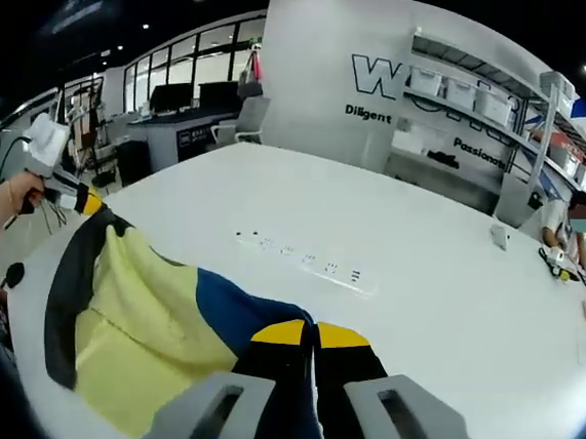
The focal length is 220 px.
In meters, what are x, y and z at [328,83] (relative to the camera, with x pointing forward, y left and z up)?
(2.091, -0.386, 1.549)

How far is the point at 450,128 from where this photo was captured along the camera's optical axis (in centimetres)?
175.0

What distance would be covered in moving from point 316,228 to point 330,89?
2.28m

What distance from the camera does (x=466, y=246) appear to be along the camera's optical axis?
1.418 feet

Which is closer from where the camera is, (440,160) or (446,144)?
(440,160)

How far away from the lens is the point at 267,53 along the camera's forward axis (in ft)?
6.74

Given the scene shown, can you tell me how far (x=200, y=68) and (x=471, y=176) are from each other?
450.4 centimetres

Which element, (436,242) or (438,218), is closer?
(436,242)

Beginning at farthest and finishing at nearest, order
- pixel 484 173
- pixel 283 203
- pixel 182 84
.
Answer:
pixel 182 84 → pixel 484 173 → pixel 283 203

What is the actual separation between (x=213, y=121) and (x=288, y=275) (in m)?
2.25

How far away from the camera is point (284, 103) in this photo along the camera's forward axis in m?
2.34

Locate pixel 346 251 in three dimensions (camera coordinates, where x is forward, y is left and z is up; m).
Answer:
(0.389, -0.098, -0.060)

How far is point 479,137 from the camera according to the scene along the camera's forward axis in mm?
1611

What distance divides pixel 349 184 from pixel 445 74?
7.235ft

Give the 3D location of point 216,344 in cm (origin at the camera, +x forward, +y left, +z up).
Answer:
(16.5, 7.1, -11.2)

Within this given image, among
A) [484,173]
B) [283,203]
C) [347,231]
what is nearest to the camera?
[347,231]

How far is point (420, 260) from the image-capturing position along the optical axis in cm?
38.2

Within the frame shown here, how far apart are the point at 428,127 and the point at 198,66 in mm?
4018

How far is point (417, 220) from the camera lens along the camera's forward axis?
0.52 meters

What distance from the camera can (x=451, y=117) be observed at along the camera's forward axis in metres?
1.69

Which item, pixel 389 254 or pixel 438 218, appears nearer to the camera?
pixel 389 254

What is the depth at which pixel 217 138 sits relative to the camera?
209.6cm

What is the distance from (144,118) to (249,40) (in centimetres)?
207.7
